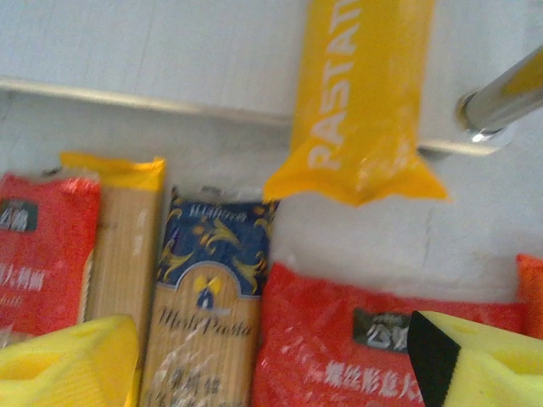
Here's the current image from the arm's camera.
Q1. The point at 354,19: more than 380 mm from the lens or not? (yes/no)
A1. no

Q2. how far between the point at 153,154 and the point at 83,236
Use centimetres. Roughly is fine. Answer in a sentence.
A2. distance from the point at 153,154 to the point at 83,236 is roughly 9 cm

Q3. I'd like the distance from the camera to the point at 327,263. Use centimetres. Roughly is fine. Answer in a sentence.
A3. The depth of the point at 327,263 is 25 cm.

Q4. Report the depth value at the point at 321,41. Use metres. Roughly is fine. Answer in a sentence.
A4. From where the picture was taken, the point at 321,41 is about 0.18 m away.

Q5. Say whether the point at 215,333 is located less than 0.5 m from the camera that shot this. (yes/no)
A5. yes

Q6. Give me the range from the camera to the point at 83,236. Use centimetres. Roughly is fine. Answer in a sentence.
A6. From the lens, the point at 83,236 is about 22 cm away.

